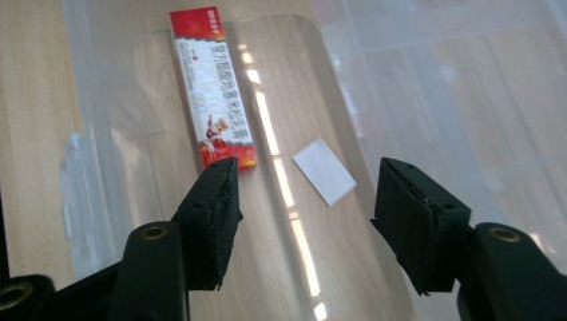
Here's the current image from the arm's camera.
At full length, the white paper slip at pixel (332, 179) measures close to 50 mm.
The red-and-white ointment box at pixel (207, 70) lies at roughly 225 mm from the camera.
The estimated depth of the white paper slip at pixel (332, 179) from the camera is 249 mm.
